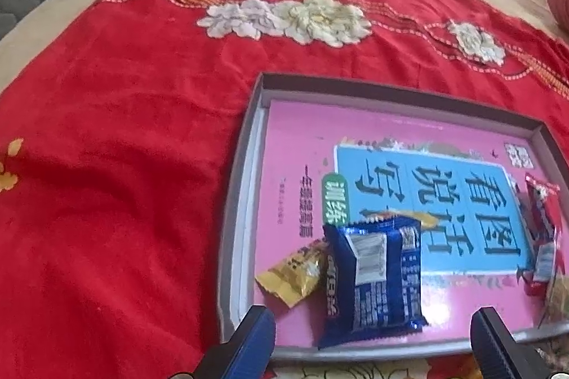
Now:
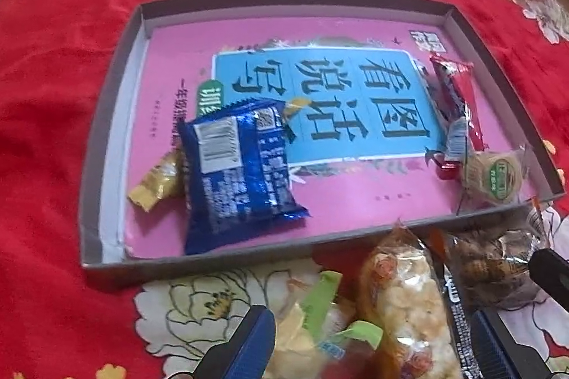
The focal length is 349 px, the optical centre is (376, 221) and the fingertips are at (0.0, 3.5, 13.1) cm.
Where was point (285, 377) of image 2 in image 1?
out of view
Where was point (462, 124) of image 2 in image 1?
[551, 249]
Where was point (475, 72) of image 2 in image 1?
[559, 194]
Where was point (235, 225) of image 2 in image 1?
[369, 329]
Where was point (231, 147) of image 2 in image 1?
[379, 263]
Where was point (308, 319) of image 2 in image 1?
out of view
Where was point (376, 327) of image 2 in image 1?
out of view
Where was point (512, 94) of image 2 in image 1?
out of view
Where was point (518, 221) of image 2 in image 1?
out of view
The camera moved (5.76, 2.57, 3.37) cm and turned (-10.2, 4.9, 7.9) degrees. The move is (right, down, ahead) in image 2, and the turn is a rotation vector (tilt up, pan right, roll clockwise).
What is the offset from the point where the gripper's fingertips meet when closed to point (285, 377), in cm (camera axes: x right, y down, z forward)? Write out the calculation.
In image 1: out of view, so can't triangulate
Estimated depth ≈ 12.9 cm
Right of the camera ≈ -3.7 cm
Down from the camera ≈ 6.4 cm
From the fingertips = (right, down, depth) - fingertips = (-3.7, 6.4, 12.9) - (0.0, 3.5, 13.1) = (-3.7, 2.9, -0.2) cm
Is that point where the fingertips would close? no
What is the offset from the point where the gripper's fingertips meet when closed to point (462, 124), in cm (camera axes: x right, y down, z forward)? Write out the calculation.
In image 1: (551, 249)
Lens distortion: too large to triangulate
Estimated depth ≈ 23.1 cm
Right of the camera ≈ 6.0 cm
Down from the camera ≈ -6.7 cm
From the fingertips = (right, down, depth) - fingertips = (6.0, -6.7, 23.1) - (0.0, 3.5, 13.1) = (6.0, -10.2, 10.0) cm
Is that point where the fingertips would close? no
